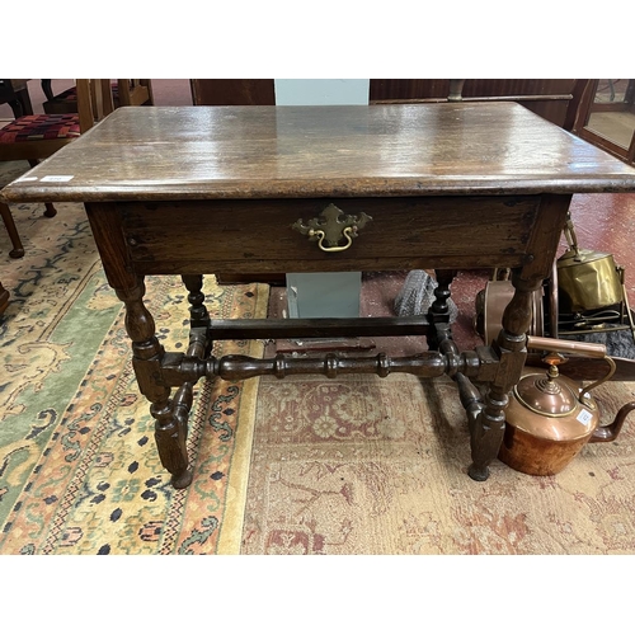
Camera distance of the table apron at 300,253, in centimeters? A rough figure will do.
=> 118 cm
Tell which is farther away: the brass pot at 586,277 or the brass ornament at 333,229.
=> the brass pot
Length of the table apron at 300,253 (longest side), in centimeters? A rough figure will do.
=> 65 cm
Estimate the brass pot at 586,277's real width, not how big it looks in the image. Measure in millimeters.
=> 140 mm
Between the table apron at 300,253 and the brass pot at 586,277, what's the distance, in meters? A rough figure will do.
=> 0.77 m
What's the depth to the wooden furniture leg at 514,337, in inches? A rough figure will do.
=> 51 in
